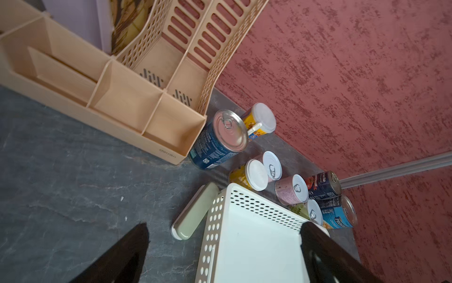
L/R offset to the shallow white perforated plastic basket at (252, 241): 6 centimeters to the right
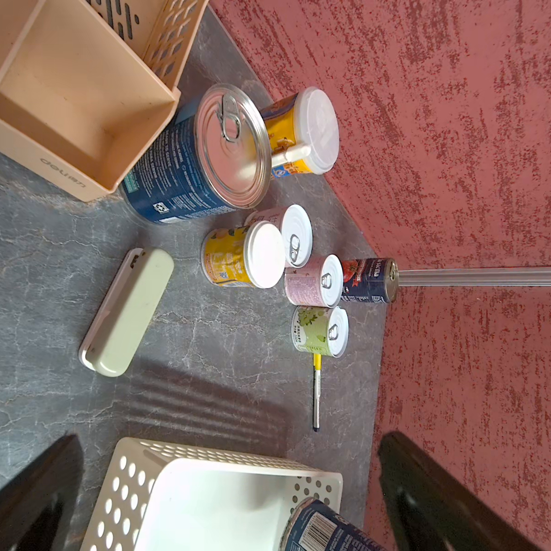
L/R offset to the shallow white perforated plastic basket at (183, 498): 5 centimeters to the left
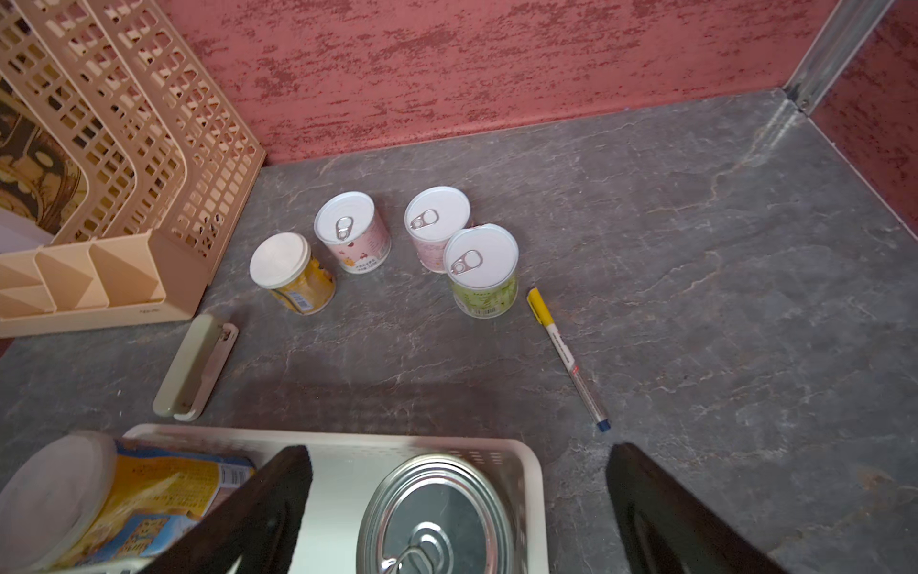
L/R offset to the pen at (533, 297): 8 centimeters to the right
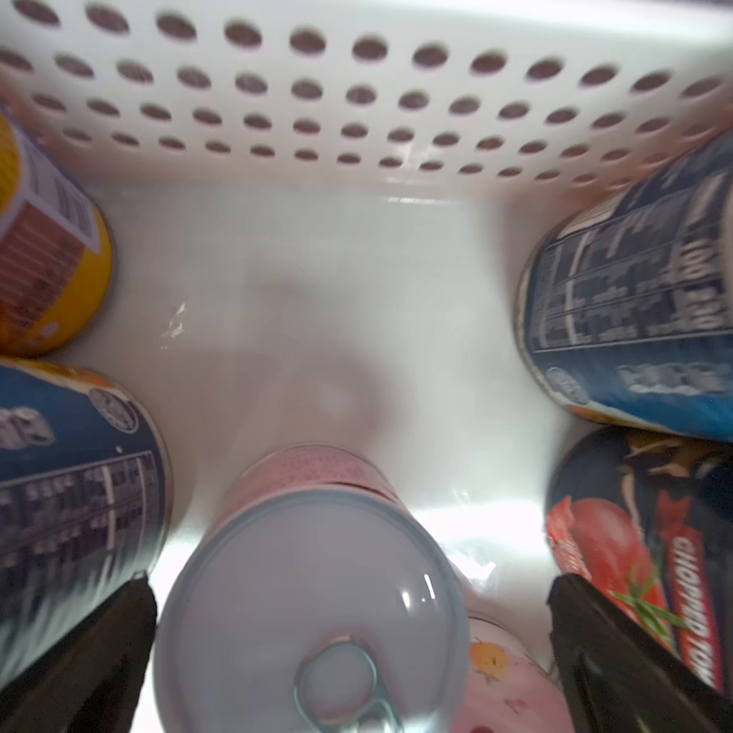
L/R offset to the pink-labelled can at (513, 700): 5 centimeters to the right
